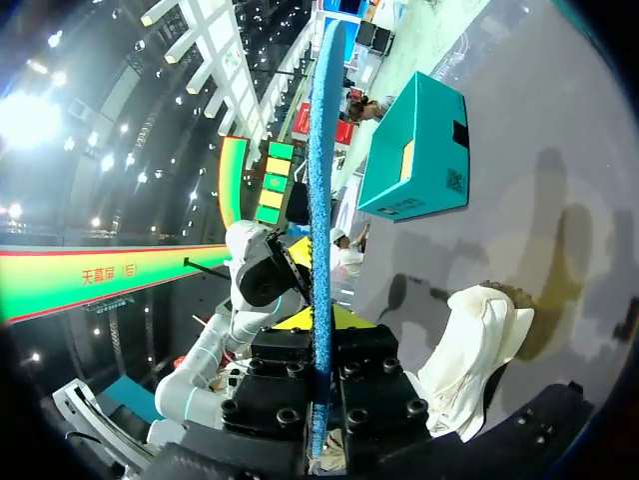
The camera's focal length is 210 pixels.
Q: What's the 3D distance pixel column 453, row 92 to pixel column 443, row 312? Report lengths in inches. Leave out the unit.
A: 19.6
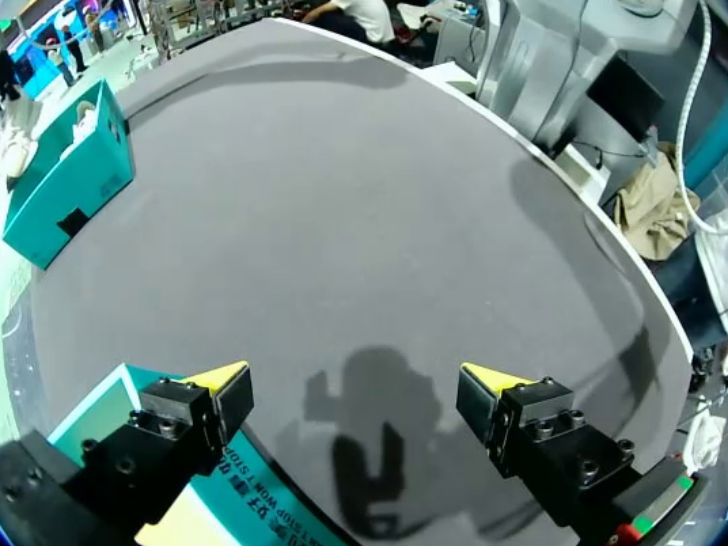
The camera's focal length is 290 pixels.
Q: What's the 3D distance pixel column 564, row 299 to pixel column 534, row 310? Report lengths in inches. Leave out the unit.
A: 2.4
